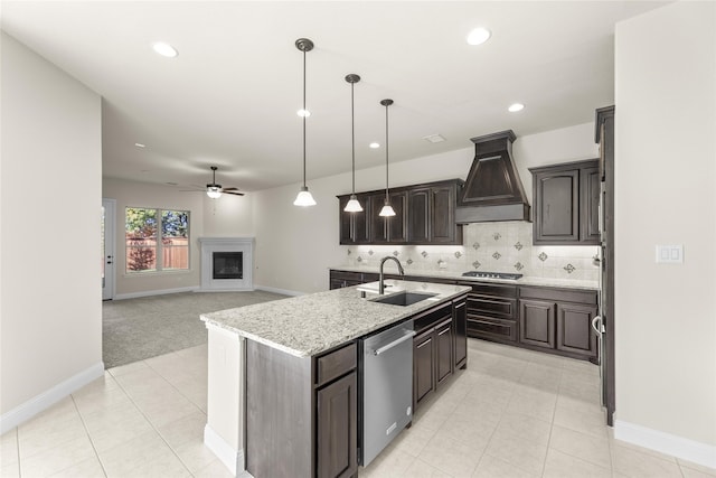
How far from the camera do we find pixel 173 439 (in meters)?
2.11

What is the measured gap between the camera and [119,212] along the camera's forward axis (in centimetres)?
698

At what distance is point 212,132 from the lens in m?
4.10

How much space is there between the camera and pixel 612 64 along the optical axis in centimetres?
254

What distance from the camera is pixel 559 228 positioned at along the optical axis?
3.72 meters

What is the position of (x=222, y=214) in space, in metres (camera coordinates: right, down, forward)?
(-3.85, -0.70, 8.57)

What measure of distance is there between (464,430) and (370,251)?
4116 mm

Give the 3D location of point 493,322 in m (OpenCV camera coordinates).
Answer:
(1.78, 1.10, 3.96)

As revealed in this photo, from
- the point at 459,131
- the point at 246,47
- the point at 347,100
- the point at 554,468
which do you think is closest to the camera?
the point at 554,468

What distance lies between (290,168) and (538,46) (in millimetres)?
4684

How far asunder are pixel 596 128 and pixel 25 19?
14.2 ft

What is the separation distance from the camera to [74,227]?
2803 mm

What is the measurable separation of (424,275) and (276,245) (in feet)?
15.5

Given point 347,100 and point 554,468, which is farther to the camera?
point 347,100

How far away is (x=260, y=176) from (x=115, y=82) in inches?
157

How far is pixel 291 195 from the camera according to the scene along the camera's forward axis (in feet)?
25.1

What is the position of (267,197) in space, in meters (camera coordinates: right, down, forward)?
(-2.48, -1.14, 8.34)

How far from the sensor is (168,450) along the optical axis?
1999mm

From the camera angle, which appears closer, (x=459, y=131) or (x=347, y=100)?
(x=347, y=100)

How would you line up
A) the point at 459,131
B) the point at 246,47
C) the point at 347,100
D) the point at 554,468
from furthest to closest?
the point at 459,131
the point at 347,100
the point at 246,47
the point at 554,468

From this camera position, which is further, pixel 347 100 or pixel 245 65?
pixel 347 100

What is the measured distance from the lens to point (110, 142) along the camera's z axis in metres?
4.47

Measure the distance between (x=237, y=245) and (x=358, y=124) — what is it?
611cm
